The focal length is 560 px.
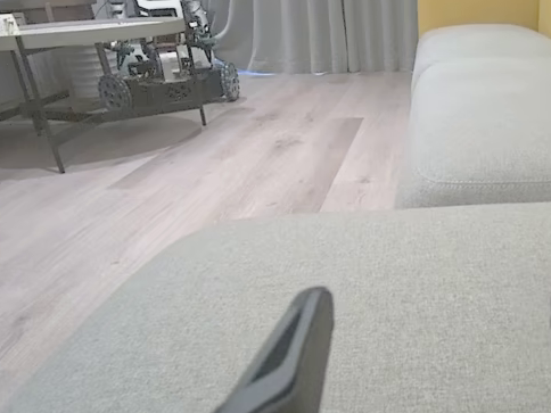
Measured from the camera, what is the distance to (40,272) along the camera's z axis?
150.3 cm

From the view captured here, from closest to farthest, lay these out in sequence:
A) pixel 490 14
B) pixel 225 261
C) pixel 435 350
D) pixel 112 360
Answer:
1. pixel 435 350
2. pixel 112 360
3. pixel 225 261
4. pixel 490 14

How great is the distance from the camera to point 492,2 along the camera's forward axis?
263.6 cm

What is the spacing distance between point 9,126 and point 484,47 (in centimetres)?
236.5

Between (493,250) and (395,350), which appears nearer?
(395,350)

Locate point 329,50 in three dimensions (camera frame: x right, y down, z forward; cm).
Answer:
(36.9, -108.7, 395.4)

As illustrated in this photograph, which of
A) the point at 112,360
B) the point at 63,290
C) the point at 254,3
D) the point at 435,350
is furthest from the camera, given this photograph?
the point at 254,3

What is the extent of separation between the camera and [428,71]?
1574 millimetres

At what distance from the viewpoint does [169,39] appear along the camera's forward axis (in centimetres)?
310.7

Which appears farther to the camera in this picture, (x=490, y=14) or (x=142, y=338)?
(x=490, y=14)

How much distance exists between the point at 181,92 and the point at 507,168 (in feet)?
7.999

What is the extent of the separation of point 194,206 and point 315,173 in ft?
1.315

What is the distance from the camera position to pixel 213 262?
1.709 feet

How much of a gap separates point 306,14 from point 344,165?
2.323 meters

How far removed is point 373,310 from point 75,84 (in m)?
3.358

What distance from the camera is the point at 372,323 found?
0.372 m

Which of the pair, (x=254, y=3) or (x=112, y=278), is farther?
(x=254, y=3)

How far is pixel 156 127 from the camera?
9.064ft

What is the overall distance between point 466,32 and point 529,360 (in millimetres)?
2263

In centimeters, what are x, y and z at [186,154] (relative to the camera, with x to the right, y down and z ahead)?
(-32.6, -19.8, 230.3)

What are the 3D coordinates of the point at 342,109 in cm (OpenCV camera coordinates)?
(31.8, -47.2, 275.4)

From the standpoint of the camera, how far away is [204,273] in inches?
19.95

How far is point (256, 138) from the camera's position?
242.2cm
